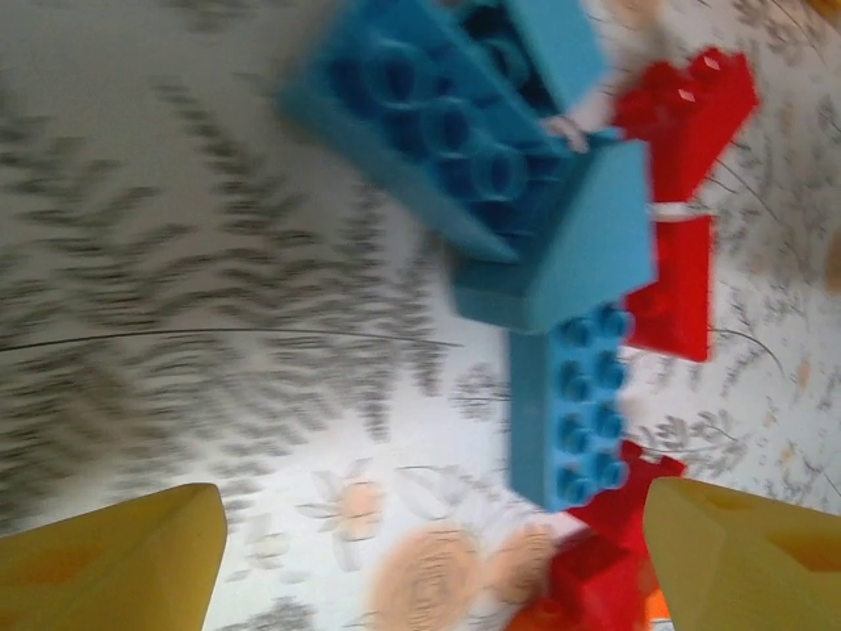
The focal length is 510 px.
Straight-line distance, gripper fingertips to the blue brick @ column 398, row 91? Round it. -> Approx. 3 in
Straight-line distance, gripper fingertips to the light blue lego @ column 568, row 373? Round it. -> Approx. 3 in
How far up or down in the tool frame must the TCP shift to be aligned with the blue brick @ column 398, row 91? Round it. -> Up: 3 in
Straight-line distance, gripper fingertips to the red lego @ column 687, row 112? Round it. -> Approx. 5 in
